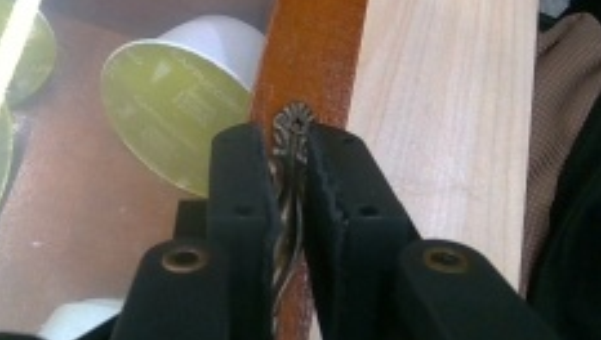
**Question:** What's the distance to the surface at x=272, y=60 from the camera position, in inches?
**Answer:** Roughly 4.3 in

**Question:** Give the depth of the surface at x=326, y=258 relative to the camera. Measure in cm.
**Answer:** Roughly 8.7 cm

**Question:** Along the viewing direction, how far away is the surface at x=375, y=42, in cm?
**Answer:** Roughly 21.3 cm

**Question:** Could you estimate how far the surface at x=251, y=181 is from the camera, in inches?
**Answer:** Roughly 3.4 in

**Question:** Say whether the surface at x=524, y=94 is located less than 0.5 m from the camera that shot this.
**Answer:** Yes

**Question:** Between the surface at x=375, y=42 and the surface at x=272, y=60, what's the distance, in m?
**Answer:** Roughly 0.111 m

